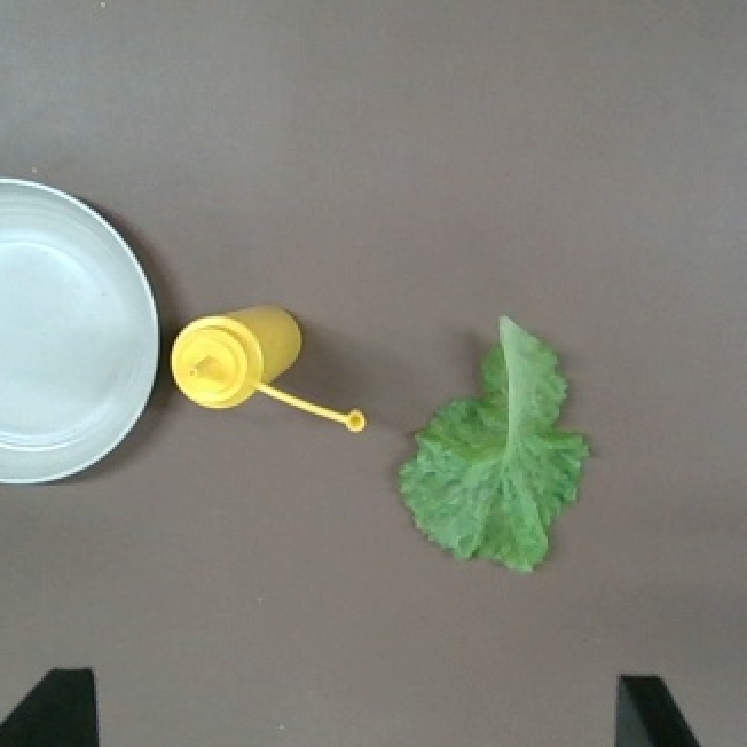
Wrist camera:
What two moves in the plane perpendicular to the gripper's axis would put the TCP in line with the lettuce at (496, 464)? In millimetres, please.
right: 62 millimetres; down: 47 millimetres

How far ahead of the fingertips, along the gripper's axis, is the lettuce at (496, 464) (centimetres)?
41.0 centimetres

